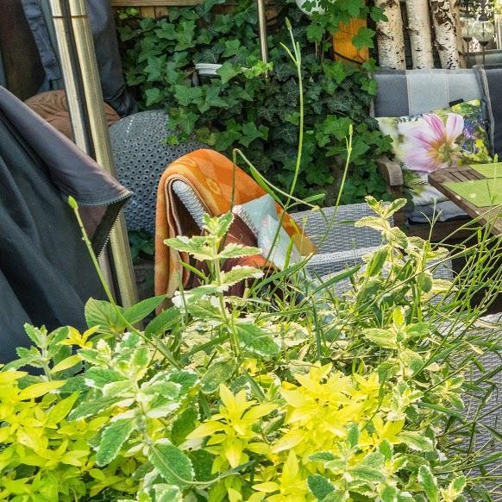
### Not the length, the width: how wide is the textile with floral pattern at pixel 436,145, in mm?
around 414 mm

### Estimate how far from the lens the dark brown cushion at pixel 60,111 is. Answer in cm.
around 473.8 cm

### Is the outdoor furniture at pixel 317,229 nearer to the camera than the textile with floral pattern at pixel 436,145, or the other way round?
the outdoor furniture

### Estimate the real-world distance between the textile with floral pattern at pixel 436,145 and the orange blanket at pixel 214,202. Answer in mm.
around 1523 mm

